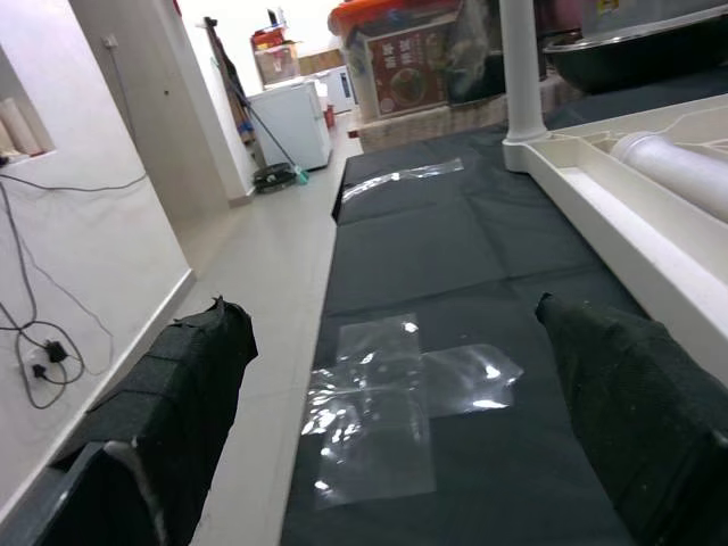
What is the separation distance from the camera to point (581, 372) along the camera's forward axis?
0.287 feet

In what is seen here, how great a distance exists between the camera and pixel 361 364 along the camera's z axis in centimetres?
29.0

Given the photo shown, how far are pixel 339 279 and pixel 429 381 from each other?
0.167 meters

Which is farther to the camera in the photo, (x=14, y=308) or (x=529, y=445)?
(x=14, y=308)

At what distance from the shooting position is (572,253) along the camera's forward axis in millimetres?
345

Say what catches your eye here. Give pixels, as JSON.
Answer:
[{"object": "clear plastic bag", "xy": [387, 398]}]

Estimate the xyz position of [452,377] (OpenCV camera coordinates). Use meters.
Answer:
(0.047, 0.059, 0.259)

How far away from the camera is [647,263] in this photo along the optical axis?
24.0 centimetres

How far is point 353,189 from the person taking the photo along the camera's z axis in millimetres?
650

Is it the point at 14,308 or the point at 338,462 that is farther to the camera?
the point at 14,308

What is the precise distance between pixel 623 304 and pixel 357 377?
0.161 metres

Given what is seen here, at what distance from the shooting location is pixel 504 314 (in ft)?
0.983

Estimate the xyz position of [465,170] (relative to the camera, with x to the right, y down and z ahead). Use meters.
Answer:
(0.125, -0.132, 0.600)

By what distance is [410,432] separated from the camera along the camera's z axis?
0.758 feet

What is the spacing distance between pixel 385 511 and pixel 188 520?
5.58 inches

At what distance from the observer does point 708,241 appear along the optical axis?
0.899 ft

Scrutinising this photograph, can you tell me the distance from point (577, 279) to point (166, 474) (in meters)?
0.300

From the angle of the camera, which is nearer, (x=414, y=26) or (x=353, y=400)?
(x=353, y=400)
